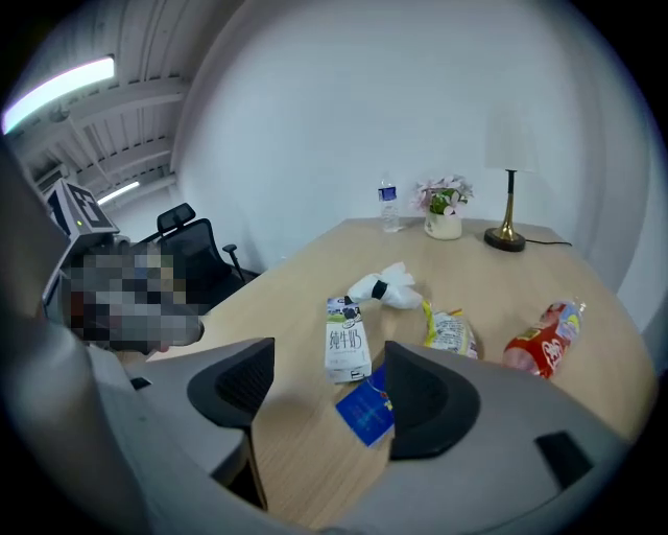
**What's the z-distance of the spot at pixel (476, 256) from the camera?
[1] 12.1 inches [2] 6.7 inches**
1

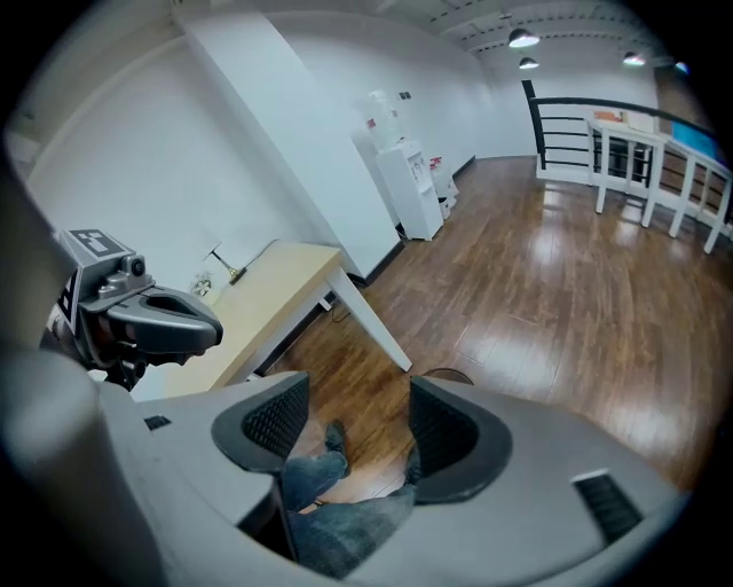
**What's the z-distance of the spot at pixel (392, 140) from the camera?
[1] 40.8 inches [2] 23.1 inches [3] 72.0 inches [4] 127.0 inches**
1

